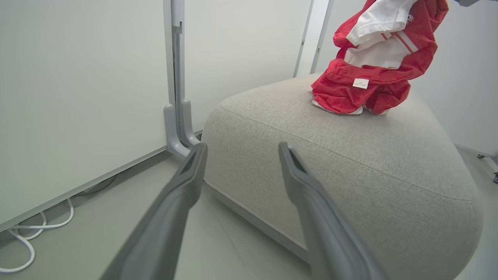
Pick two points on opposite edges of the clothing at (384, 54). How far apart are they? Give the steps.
Actual size ≈ 18.2 cm
Endpoints: (335, 32), (424, 72)
Size in the image = √((424 - 335)² + (72 - 32)²) = 98 px
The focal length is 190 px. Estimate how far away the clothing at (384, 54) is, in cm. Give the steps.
Depth = focal length × actual size / size in the image = 190 × 18.2 / 98 = 35.3 cm
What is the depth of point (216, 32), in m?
0.726
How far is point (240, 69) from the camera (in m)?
0.928
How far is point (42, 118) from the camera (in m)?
0.393
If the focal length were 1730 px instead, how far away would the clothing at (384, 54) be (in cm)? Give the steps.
Depth = focal length × actual size / size in the image = 1730 × 18.2 / 98 = 321.3 cm
